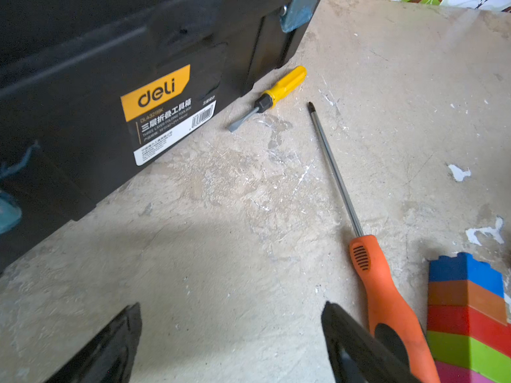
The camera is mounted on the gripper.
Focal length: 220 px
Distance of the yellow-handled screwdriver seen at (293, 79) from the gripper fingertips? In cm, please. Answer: 23.5 cm
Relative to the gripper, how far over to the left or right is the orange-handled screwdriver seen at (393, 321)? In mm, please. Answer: 109 mm to the right
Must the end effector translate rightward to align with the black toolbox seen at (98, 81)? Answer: no
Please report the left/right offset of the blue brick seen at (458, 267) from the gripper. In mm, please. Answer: 182 mm to the right
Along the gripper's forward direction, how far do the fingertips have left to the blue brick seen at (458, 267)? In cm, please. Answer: 7.1 cm
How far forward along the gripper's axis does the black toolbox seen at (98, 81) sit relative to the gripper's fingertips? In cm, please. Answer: 3.8 cm
